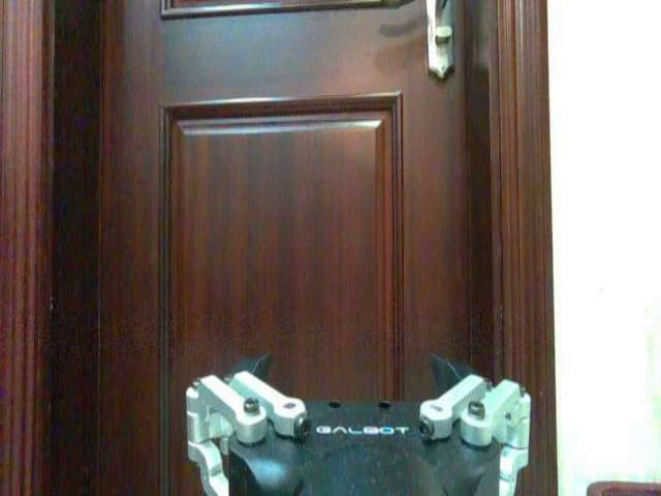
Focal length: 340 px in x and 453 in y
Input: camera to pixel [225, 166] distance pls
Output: 62.0 centimetres.
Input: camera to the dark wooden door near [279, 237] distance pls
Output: 61.2 centimetres.
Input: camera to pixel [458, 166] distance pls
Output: 59.4 centimetres.
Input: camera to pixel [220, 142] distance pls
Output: 62.2 centimetres.
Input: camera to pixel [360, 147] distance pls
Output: 60.9 centimetres.
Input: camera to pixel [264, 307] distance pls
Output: 61.0 centimetres.
